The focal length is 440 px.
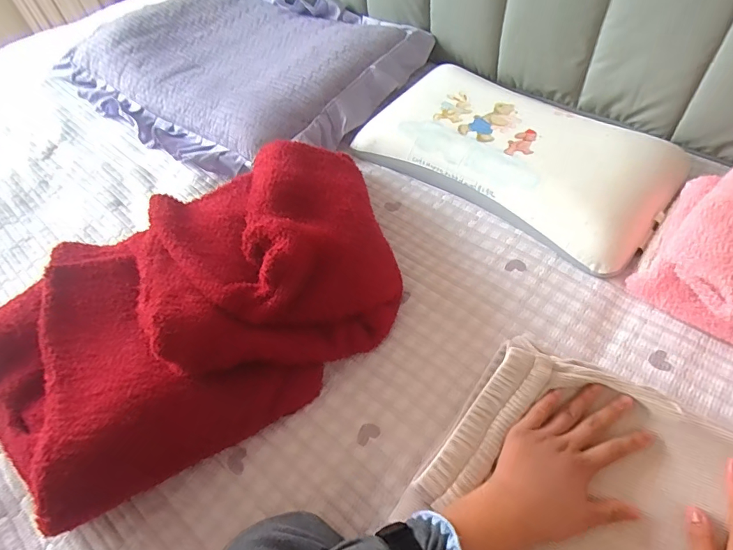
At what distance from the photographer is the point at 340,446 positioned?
1.632ft

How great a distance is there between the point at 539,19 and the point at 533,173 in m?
0.30

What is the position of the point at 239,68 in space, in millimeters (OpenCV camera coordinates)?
(-254, -417, 900)

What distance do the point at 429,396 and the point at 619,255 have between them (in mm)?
309

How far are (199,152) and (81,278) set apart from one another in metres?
0.33

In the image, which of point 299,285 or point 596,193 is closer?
point 299,285

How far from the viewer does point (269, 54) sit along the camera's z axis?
2.960 feet

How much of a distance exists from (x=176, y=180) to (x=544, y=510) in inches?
29.32

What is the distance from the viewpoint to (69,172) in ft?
2.77

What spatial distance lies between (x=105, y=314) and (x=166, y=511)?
22.6 centimetres

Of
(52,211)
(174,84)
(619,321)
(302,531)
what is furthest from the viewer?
(174,84)

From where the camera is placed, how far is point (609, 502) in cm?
39.0

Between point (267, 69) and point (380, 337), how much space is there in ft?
1.97

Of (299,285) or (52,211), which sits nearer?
(299,285)

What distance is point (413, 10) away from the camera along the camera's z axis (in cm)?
85.9

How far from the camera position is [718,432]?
0.40 meters

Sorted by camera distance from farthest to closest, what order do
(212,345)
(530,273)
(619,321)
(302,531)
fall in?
(530,273), (619,321), (212,345), (302,531)

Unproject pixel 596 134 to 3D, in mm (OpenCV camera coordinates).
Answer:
(342, -209, 637)

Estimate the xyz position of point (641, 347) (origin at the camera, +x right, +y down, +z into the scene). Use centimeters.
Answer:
(32.4, 8.5, 50.7)

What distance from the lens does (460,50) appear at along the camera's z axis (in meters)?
0.84

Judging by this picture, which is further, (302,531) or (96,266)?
(96,266)

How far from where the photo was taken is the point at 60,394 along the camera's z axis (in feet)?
1.49

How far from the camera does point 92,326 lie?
50.8 cm
